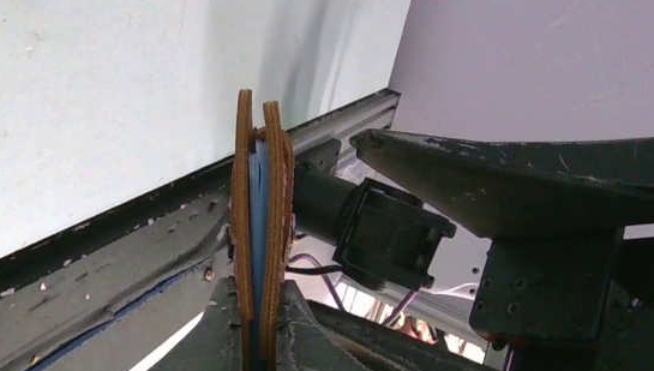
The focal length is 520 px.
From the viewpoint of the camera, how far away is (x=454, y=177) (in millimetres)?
182

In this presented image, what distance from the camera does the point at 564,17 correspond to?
0.650 metres

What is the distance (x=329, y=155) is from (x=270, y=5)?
0.214m

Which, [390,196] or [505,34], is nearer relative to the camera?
[390,196]

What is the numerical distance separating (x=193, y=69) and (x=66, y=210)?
11.6cm

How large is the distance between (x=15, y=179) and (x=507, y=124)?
62.2 centimetres

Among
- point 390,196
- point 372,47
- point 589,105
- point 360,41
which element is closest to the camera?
point 390,196

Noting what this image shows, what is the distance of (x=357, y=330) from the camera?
156 millimetres

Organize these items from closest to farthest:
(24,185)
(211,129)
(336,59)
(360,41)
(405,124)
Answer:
1. (24,185)
2. (211,129)
3. (336,59)
4. (360,41)
5. (405,124)

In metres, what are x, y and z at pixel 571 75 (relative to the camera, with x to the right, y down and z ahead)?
(0.290, -0.131, 0.665)

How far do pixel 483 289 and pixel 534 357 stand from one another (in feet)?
0.099

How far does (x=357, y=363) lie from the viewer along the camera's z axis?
0.282 ft

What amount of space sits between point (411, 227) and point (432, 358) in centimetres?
29.2

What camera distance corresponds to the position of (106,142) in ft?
0.874

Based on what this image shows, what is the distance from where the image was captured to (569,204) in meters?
0.174

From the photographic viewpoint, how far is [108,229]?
0.293 meters

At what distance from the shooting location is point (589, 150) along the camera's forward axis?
0.554ft

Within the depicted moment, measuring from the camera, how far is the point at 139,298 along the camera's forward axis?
1.107 feet

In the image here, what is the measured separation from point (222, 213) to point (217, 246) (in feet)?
0.099

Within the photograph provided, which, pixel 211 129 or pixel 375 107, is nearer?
pixel 211 129

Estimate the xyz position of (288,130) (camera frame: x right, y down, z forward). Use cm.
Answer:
(-3.7, -5.0, 47.8)

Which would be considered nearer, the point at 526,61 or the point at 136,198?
the point at 136,198

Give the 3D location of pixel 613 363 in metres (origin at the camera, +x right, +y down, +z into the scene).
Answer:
(0.082, 0.052, 0.155)
